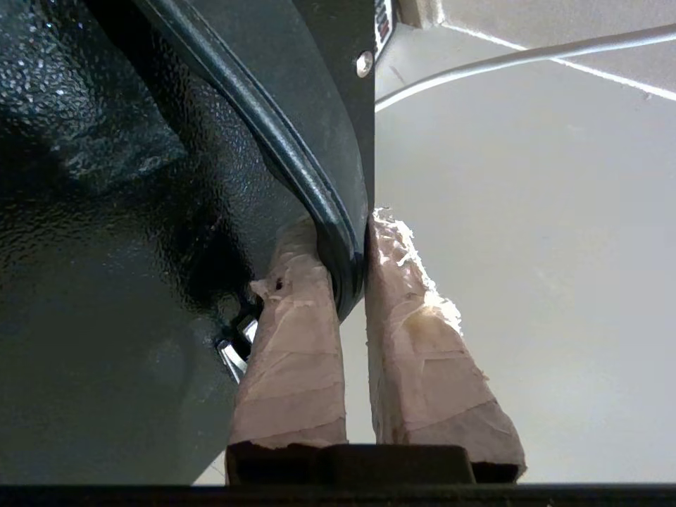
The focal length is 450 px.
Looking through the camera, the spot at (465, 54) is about 468 mm away.
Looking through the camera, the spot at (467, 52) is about 467 mm away.
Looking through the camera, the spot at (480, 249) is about 431 mm away.
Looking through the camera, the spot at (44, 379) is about 104 mm away.
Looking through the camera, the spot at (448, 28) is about 480 mm away.
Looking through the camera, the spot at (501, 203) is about 431 mm away.
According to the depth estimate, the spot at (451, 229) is 445 mm from the camera.
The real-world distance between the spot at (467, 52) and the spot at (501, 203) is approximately 162 mm.
